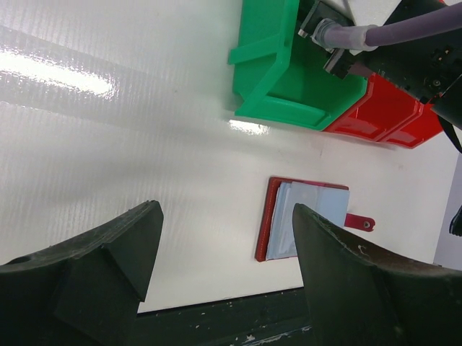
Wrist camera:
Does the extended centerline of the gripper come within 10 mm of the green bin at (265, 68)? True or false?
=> false
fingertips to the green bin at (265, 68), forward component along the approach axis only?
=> 132 mm
